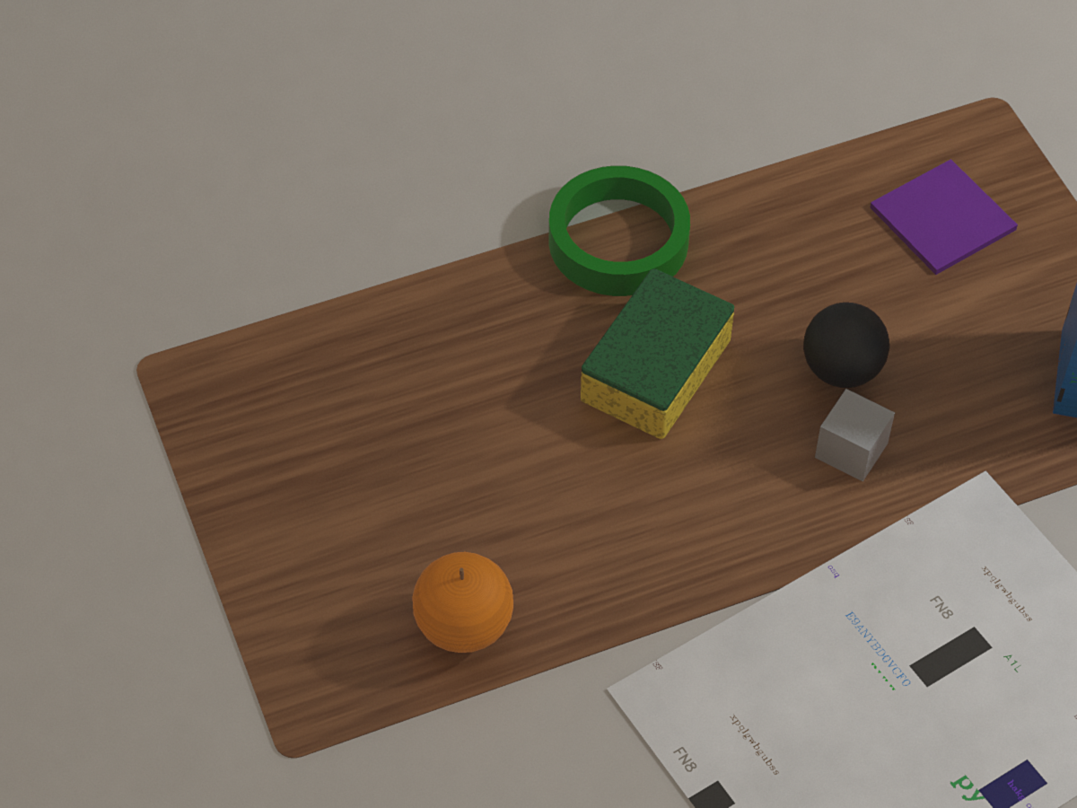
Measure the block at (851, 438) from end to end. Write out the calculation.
Physical size ≈ 4.9 cm
Edge pixels: (837, 468), (870, 401)
Apparent size = √((870 − 837)² + (468 − 401)²) = 75 px
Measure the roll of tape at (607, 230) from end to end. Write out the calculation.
Physical size ≈ 9.7 cm
Edge pixels: (548, 230), (689, 230)
Apparent size = 689 − 548 = 141 px
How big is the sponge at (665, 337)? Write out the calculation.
Physical size ≈ 10.4 cm
Edge pixels: (613, 415), (699, 289)
Apparent size = √((699 − 613)² + (415 − 289)²) = 153 px
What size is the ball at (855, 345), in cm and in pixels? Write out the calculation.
Physical size ≈ 5.5 cm
Edge pixels: (803, 345), (888, 345)
Apparent size = 888 − 803 = 85 px
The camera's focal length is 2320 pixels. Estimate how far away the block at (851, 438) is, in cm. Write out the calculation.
Distance from the camera = focal length × physical size ÷ apparent size = 2320 × 4.9 ÷ 75 = 151.6 cm
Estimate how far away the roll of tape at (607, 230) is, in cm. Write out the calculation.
Distance from the camera = focal length × physical size ÷ apparent size = 2320 × 9.7 ÷ 141 = 159.6 cm
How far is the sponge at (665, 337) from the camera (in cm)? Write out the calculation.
Distance from the camera = focal length × physical size ÷ apparent size = 2320 × 10.4 ÷ 153 = 157.7 cm
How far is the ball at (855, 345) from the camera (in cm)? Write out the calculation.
Distance from the camera = focal length × physical size ÷ apparent size = 2320 × 5.5 ÷ 85 = 150.1 cm
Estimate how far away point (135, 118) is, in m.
1.688
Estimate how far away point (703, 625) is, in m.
1.446
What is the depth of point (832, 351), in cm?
151.0
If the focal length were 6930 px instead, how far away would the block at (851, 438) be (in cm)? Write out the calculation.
Distance from the camera = focal length × physical size ÷ apparent size = 6930 × 4.9 ÷ 75 = 452.8 cm
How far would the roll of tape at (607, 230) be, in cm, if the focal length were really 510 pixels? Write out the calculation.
Distance from the camera = focal length × physical size ÷ apparent size = 510 × 9.7 ÷ 141 = 35.1 cm
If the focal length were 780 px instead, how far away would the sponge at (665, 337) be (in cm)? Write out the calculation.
Distance from the camera = focal length × physical size ÷ apparent size = 780 × 10.4 ÷ 153 = 53.0 cm
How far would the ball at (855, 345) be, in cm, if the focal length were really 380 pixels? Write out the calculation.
Distance from the camera = focal length × physical size ÷ apparent size = 380 × 5.5 ÷ 85 = 24.6 cm
